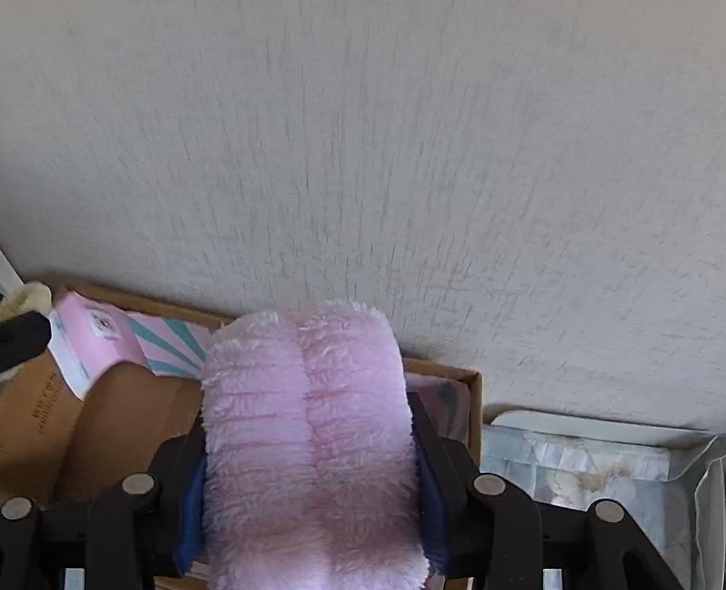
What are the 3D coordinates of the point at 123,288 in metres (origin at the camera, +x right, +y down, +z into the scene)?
(-0.171, -0.004, 0.269)

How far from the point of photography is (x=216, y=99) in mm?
163

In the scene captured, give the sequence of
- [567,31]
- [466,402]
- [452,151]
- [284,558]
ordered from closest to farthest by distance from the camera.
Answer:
[284,558], [567,31], [452,151], [466,402]

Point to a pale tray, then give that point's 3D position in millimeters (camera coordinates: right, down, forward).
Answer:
(619, 461), at (230, 143, 302)

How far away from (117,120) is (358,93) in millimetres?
124

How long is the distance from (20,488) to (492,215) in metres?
0.339

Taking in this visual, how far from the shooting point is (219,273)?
242 millimetres

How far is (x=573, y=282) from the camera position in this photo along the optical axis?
0.206 meters

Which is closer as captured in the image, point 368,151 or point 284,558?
point 284,558

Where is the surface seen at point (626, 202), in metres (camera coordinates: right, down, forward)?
(0.121, -0.041, 0.163)

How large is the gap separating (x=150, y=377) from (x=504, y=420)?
284 millimetres

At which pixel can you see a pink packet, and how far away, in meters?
(97, 344), 0.282 meters

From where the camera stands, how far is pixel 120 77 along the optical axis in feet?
0.511

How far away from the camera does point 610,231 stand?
0.177 meters

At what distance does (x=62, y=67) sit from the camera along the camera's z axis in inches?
5.91

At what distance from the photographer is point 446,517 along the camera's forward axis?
71 mm

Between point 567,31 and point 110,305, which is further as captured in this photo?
point 110,305

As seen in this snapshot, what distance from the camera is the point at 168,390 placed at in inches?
11.86

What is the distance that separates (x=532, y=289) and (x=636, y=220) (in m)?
0.069

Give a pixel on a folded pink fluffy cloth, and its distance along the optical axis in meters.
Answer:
[310,461], 0.085 meters
